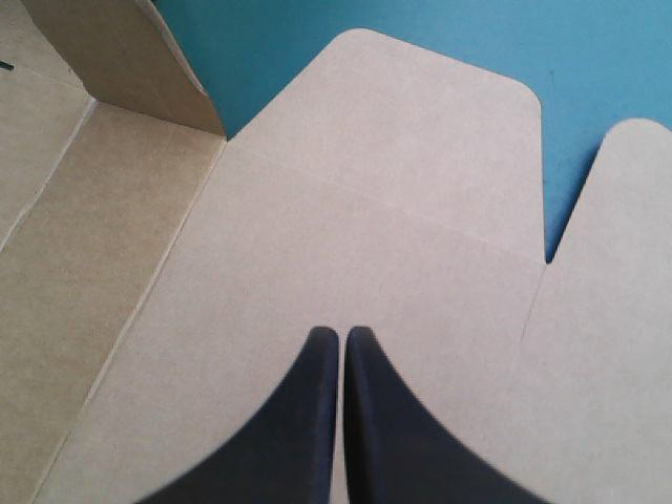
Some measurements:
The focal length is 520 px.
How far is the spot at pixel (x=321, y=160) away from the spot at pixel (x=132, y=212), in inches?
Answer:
4.4 in
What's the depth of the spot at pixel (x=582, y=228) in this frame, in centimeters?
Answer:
27.7 cm
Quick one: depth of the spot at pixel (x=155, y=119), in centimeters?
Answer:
31.3 cm
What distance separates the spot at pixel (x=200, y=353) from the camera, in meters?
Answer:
0.271 m
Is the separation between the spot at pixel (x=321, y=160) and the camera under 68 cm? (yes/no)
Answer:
Yes
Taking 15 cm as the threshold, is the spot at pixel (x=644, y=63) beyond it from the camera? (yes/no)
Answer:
Yes
